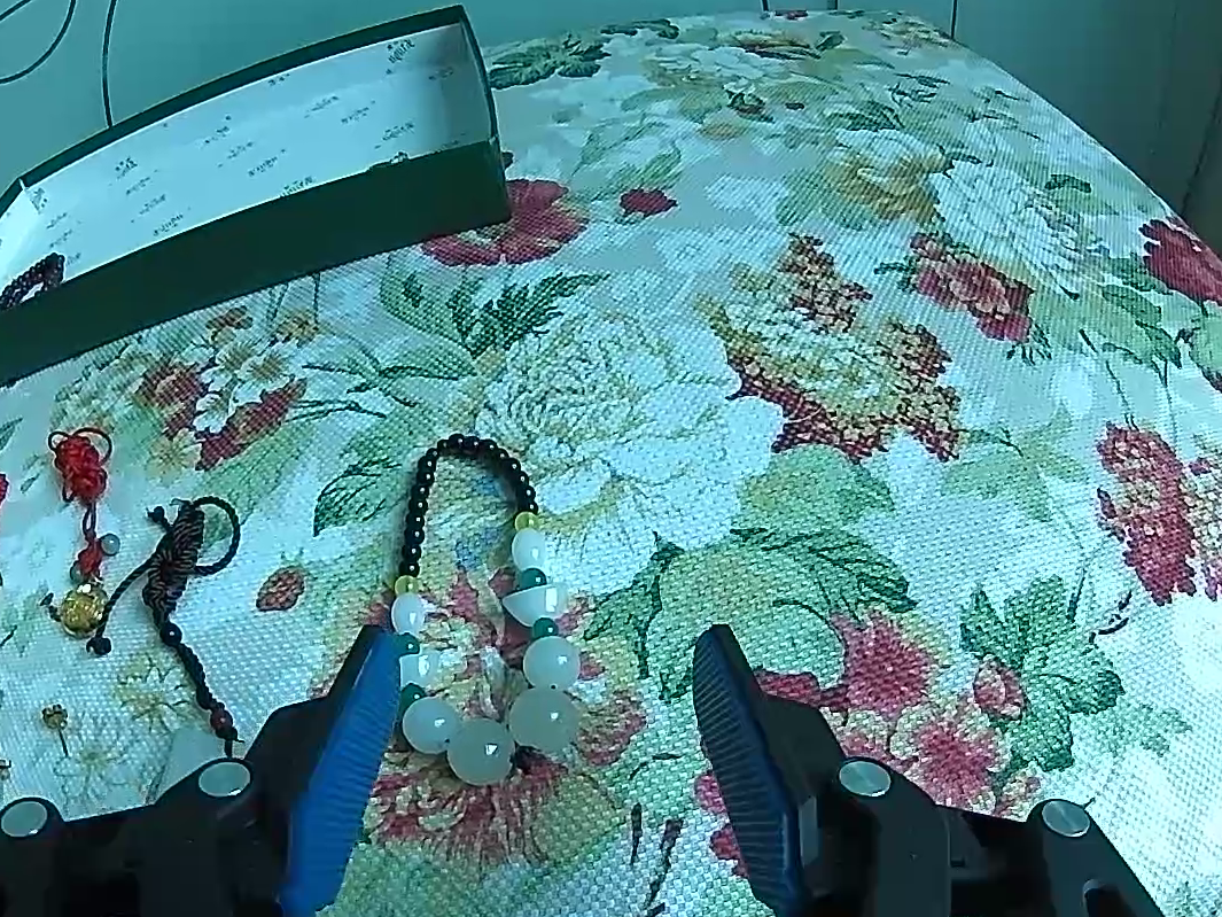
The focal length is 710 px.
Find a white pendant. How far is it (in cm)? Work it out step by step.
Location: (544, 719)
Endpoints: (509, 708), (577, 729)
Size in the image = √((577 - 509)² + (729 - 708)²) = 71 px
True size ≈ 1.4 cm
Depth = focal length · true size / size in the image = 710 · 1.4 / 71 = 14.0 cm
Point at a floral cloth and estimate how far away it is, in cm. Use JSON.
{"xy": [843, 360], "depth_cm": 19.1}
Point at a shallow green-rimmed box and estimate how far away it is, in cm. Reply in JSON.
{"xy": [347, 148], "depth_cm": 32.1}
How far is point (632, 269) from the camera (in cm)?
22.8
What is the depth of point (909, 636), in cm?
13.9
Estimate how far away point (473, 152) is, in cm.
22.9
